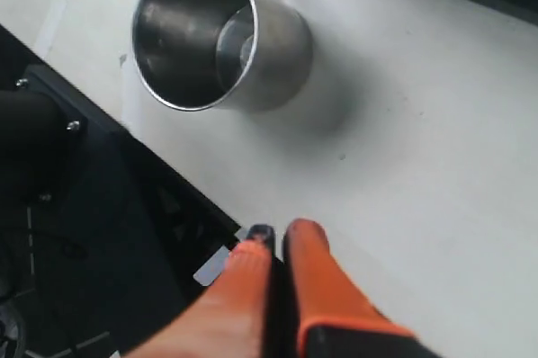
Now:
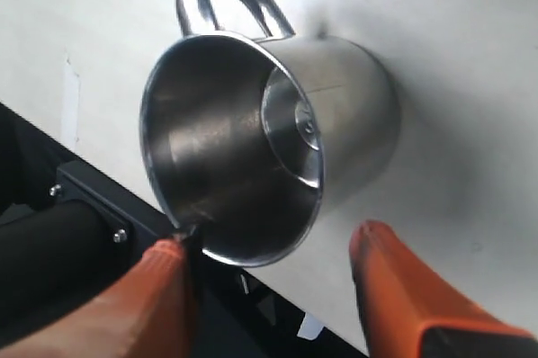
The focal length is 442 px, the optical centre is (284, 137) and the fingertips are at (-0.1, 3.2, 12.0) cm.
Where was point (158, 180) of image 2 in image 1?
[136, 35]
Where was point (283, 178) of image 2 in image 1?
[215, 84]
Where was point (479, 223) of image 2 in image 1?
[346, 141]
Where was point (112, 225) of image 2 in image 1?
[69, 116]
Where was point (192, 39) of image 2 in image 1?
out of view
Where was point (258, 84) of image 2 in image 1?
[225, 14]
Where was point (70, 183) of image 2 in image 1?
[37, 79]
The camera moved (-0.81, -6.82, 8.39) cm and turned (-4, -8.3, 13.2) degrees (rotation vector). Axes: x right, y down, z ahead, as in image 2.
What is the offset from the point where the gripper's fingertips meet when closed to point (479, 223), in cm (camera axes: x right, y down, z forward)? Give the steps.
Match in image 1: (346, 141)
Lens distortion: small
Corrected for the turn = (346, 141) rotated by (4, 8.3, -13.2) degrees = (408, 88)
Shift in y = 88 − 223 = -135 px
Pixels from centre = 88 − 137 = -49 px
Depth = (focal length × move down − pixels from centre × move ahead) / shift = (442 × (-6.82) − (-49) × 8.39) / (-135) = (-3014.44 − (-411.11)) / (-135) = -2603.33 / (-135) = 19.3 cm
Right of the camera = (x − centre x) × depth / focal length = (479 − 284) × 19.3 / 442 = 8.5 cm
Down from the camera = (y − centre y) × depth / focal length = (223 − 137) × 19.3 / 442 = 3.8 cm
Offset = (right, down, depth) − fingertips = (8.5, 3.8, 19.3) − (-0.1, 3.2, 12.0) = (8.6, 0.6, 7.3) cm
Between the fingers? no
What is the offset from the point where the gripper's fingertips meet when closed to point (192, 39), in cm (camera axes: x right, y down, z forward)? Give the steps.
Match in image 1: out of view, so can't triangulate
Estimated depth ≈ 15.8 cm
Right of the camera = (x − centre x) × depth / focal length = (192 − 284) × 15.8 / 442 = -3.3 cm
Down from the camera = (y − centre y) × depth / focal length = (39 − 137) × 15.8 / 442 = -3.5 cm
Offset = (right, down, depth) − fingertips = (-3.3, -3.5, 15.8) − (-0.1, 3.2, 12.0) = (-3.2, -6.7, 3.8) cm
Between the fingers? no
